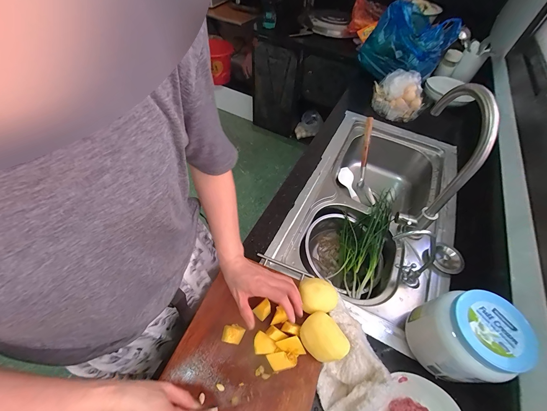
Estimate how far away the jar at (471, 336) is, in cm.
46.5
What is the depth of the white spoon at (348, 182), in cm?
98.2
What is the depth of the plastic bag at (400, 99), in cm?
97.7
